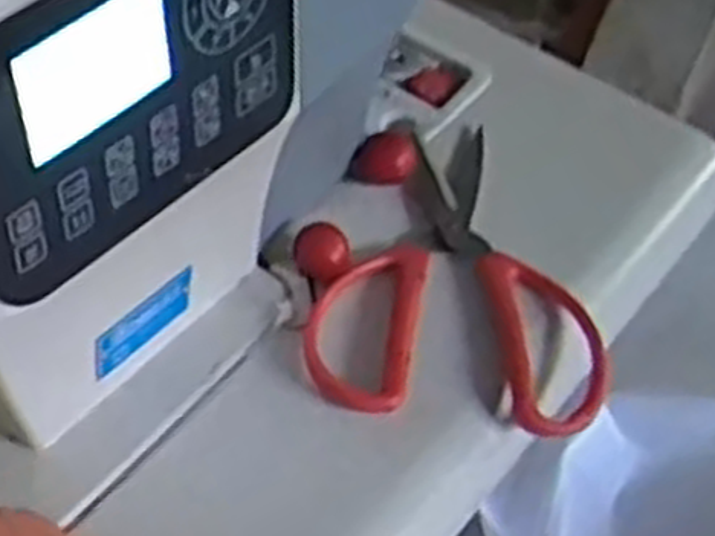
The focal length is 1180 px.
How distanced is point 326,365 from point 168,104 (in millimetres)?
166

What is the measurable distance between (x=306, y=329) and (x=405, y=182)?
0.361 ft

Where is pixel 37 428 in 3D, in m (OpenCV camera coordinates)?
(-0.133, 0.067, 0.482)

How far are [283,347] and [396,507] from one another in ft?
0.29

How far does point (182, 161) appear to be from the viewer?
0.42 metres

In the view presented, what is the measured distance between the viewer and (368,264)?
0.56 m

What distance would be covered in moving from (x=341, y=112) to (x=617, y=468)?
1.093 ft

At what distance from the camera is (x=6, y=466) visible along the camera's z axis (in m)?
0.48

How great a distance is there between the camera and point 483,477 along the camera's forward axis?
52.2cm

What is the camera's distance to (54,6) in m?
0.33

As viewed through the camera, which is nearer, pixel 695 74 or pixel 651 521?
pixel 651 521

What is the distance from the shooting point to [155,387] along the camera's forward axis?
51.4cm

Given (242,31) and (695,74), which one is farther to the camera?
(695,74)

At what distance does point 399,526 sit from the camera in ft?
1.61

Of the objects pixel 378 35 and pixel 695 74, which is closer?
pixel 378 35

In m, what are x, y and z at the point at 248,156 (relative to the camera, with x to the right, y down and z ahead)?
(-0.047, -0.048, 0.502)

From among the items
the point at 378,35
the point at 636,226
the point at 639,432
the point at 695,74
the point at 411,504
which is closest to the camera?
the point at 411,504

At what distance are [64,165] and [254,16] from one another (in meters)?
0.09

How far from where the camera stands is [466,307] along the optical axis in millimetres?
556

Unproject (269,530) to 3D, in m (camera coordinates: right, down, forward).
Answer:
(-0.035, 0.104, 0.468)

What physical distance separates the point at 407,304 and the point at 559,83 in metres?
0.21

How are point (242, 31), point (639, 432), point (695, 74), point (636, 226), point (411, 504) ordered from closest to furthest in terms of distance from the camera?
point (242, 31) → point (411, 504) → point (636, 226) → point (639, 432) → point (695, 74)

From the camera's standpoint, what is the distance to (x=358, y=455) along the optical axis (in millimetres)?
500
